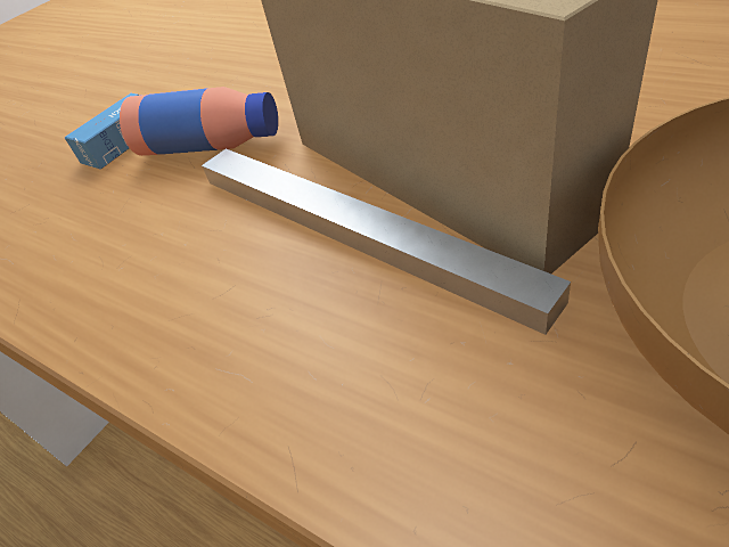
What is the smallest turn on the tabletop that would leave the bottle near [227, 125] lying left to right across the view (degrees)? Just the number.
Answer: 7
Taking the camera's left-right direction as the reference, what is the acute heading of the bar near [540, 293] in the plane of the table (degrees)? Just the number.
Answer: 40
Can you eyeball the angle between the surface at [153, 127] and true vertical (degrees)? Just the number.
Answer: 25
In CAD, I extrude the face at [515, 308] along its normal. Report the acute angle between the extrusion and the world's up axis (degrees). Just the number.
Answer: 90
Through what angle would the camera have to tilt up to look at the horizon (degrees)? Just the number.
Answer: 44
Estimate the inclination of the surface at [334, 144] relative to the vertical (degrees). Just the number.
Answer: 0
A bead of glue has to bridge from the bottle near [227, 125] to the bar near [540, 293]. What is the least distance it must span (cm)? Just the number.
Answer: 1.0
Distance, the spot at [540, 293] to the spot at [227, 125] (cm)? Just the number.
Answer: 24.6
